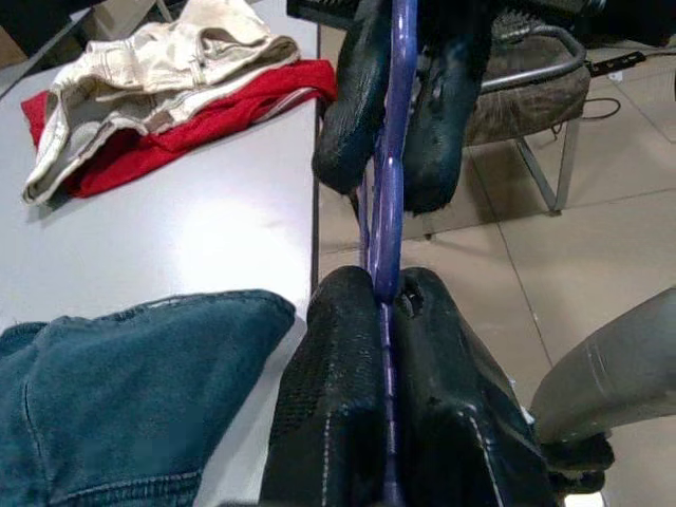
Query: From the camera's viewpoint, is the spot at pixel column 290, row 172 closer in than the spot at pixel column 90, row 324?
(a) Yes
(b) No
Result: (b) No
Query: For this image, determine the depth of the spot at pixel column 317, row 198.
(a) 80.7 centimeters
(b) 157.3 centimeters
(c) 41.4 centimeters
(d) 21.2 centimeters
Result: (c) 41.4 centimeters
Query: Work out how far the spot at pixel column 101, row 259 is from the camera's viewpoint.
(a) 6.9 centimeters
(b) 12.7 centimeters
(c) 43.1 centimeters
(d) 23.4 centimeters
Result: (c) 43.1 centimeters
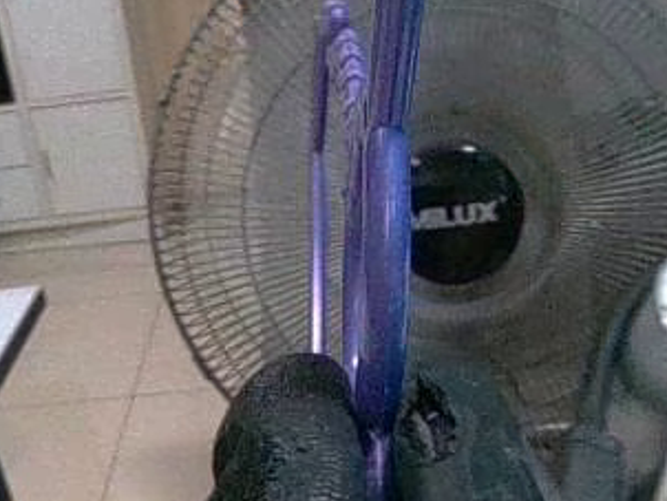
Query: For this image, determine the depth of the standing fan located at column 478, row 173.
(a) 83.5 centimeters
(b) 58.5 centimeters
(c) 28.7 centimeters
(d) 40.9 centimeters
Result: (b) 58.5 centimeters
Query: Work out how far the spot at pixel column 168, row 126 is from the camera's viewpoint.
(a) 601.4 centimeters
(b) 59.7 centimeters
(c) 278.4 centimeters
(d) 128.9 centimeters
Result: (b) 59.7 centimeters
